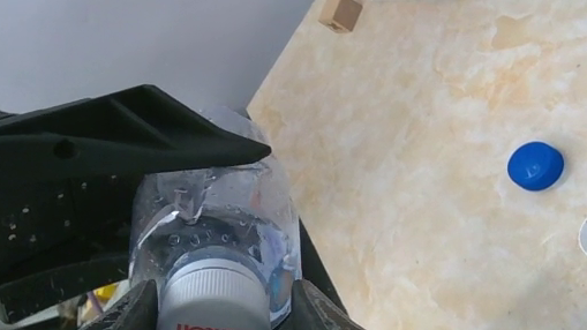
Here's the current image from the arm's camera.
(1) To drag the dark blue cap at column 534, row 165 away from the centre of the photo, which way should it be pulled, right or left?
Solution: right
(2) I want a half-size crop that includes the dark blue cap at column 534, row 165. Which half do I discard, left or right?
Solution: left
